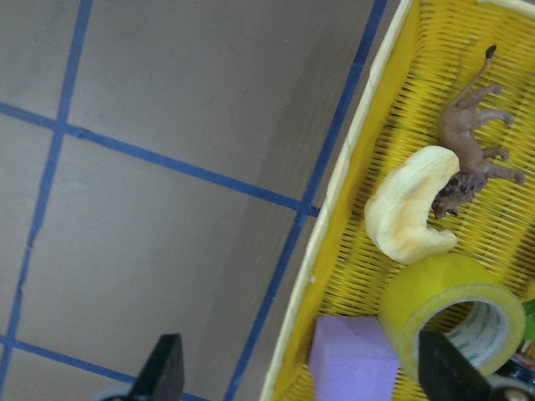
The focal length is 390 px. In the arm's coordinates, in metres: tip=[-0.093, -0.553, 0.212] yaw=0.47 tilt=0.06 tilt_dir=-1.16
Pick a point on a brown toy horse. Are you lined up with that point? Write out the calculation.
Brown toy horse: at (472, 146)
Where the gripper would land: (284, 226)
Error right in the picture ≈ 0.153 m
Error up in the picture ≈ 0.071 m
Picture right, in the arm's axes = (cos(yaw), sin(yaw)) = (cos(0.47), sin(0.47)) = (0.892, 0.453)
Picture up, in the arm's axes = (-sin(yaw), cos(yaw)) = (-0.453, 0.892)
Move = error right * picture right + error up * picture up = 0.153 * (0.892, 0.453) + 0.071 * (-0.453, 0.892) = (0.104, 0.133) m
Target = tip + move = (-0.093, -0.553) + (0.104, 0.133) = (0.011, -0.420) m
Length of the move = sqrt(0.104^2 + 0.133^2) = 0.169 m
Lined up (within 0.02 m)? 0.169 >= 0.02, so no
